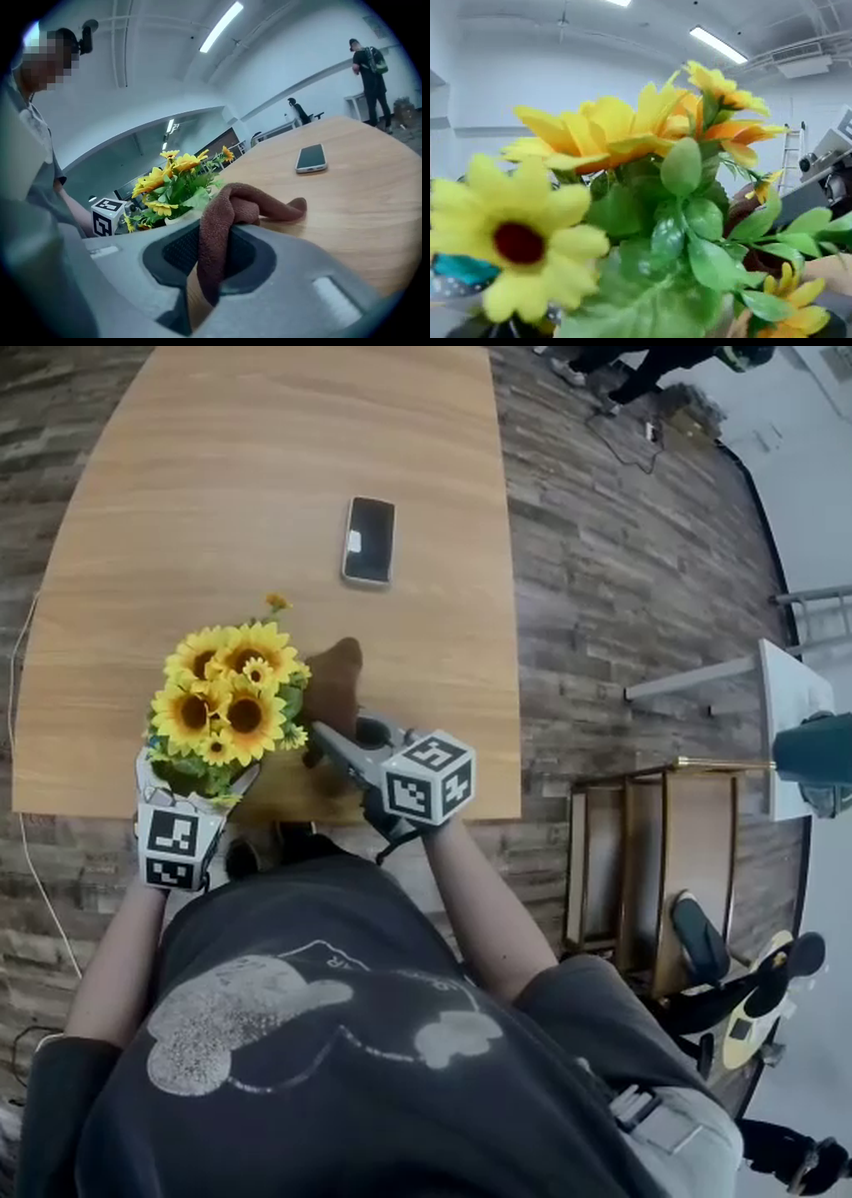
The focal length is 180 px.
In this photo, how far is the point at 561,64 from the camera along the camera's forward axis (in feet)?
9.39

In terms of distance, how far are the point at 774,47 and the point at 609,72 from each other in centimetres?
327.4

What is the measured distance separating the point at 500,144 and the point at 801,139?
17.267 feet

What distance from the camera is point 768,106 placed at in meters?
3.45

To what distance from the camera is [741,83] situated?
13.204 ft

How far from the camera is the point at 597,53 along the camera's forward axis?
3090 mm

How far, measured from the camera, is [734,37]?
2.77 m

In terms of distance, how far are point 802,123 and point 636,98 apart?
3.24m

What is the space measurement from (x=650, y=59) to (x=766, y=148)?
10.173 ft

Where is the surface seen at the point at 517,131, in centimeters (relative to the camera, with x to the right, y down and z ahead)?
(-202.3, -65.4, 271.4)

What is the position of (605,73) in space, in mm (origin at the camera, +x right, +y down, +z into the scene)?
(-669, -1747, 3194)

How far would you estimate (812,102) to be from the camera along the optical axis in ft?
8.55

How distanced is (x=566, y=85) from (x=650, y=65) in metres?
1.70

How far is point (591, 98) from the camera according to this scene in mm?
3150

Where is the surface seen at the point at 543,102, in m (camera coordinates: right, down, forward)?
(-1.610, -1.123, 2.824)

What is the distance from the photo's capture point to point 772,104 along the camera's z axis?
337.7 centimetres

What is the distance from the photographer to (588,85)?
3.10m
